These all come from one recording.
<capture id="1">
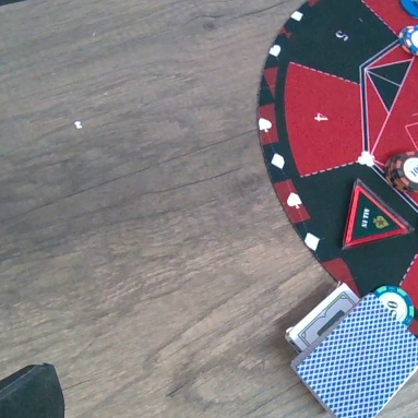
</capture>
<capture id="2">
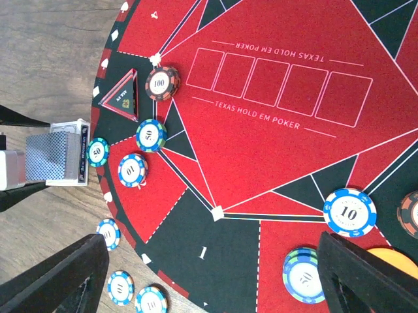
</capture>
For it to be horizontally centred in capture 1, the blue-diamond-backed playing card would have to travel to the left.
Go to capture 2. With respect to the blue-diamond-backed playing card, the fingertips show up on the right side of the frame.
